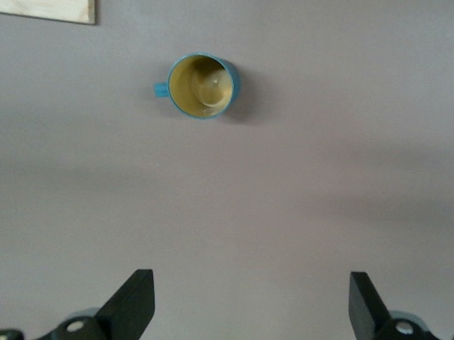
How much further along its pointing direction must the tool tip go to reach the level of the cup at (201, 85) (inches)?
14.1 in
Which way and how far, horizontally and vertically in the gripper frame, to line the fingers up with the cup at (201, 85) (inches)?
left: 4.0 in; up: 5.1 in
